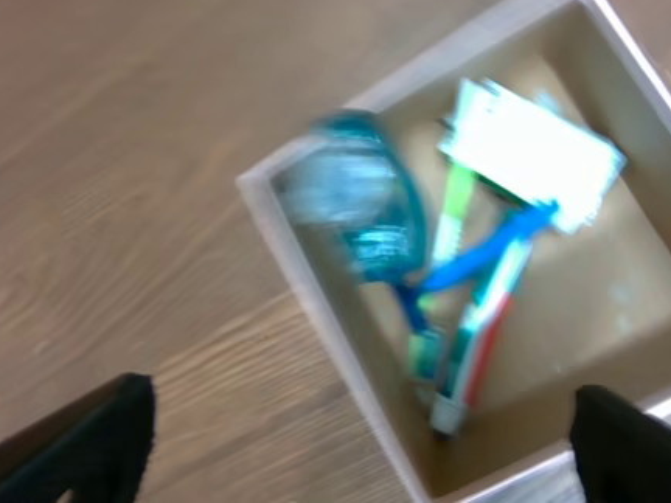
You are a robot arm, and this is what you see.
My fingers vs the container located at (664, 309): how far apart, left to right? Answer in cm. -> 18.6 centimeters right
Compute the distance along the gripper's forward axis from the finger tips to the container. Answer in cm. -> 18.2 centimeters
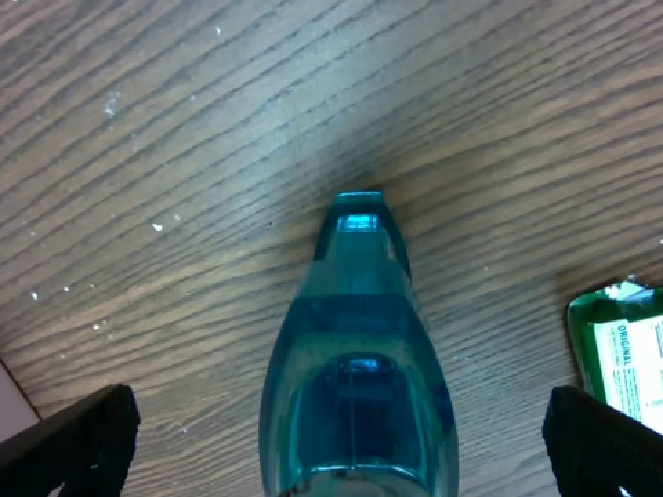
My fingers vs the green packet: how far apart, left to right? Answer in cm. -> 13.1 centimeters right
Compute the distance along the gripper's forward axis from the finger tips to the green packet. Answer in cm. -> 8.2 centimeters
